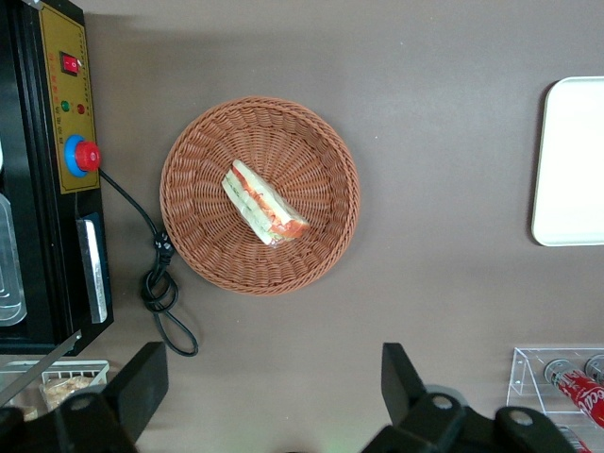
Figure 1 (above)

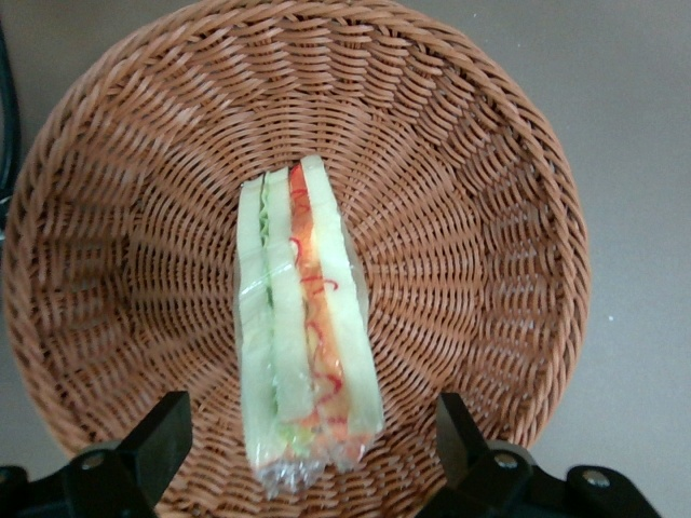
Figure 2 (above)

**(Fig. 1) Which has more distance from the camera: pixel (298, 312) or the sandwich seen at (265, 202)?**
pixel (298, 312)

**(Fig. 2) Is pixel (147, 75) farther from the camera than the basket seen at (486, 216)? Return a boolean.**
false

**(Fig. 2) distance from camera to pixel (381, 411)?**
14.8 cm, roughly.

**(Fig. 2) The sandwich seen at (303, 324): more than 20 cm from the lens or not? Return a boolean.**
false

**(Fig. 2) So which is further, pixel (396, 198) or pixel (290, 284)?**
Pixel (396, 198).

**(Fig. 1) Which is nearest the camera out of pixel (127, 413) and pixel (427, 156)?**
Pixel (127, 413) is nearer.

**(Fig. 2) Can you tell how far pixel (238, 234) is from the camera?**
Its depth is about 20.7 cm.

